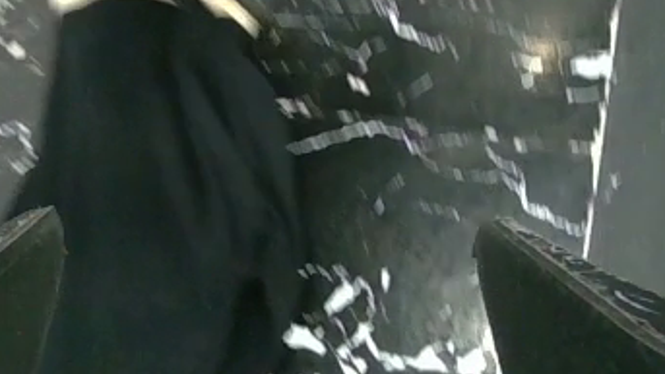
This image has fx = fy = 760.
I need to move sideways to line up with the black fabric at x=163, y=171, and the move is 4.2 centimeters to the left.
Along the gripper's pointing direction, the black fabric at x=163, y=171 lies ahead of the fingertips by 9.8 centimeters.
